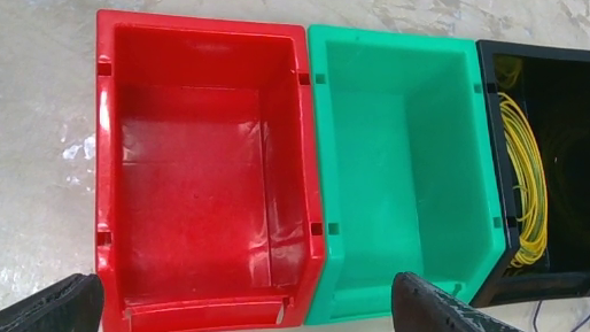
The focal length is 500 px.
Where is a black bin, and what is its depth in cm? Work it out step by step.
Position in the image: (561, 80)
Edge pixels: (557, 298), (564, 49)
Span in the image = sqrt((564 - 557)^2 + (298 - 49)^2) = 249 px
Physical span: about 18.1 cm
Depth = focal length * physical span / span in the image = 500 * 18.1 / 249 = 36.3 cm
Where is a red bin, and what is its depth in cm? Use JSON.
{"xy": [210, 218], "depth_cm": 33.9}
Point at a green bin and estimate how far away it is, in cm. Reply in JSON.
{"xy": [413, 216], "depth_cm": 38.0}
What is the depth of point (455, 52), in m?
0.324
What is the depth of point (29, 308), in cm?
10.8
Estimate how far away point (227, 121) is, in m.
0.354
